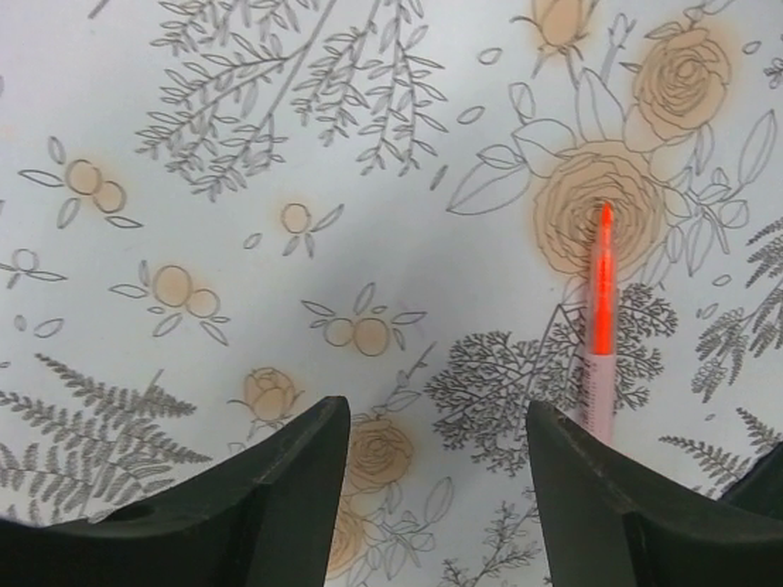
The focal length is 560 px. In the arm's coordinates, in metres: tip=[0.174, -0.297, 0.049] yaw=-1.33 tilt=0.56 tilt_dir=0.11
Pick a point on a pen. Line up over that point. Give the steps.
Pen: pixel (601, 304)
Where the gripper would land: (430, 369)
Offset right in the image: about 0.054 m
Offset up in the image: about 0.021 m
Image right, in the arm's axes = (cos(yaw), sin(yaw)) = (cos(-1.33), sin(-1.33)) = (0.238, -0.971)
Image up, in the arm's axes = (-sin(yaw), cos(yaw)) = (0.971, 0.238)
Move = offset right * image right + offset up * image up = 0.054 * (0.238, -0.971) + 0.021 * (0.971, 0.238) = (0.033, -0.047) m
Target = tip + move = (0.174, -0.297) + (0.033, -0.047) = (0.207, -0.344) m
Length of the move = sqrt(0.033^2 + (-0.047)^2) = 0.057 m
Lined up to begin with (within 0.02 m)? 0.057 >= 0.02, so no
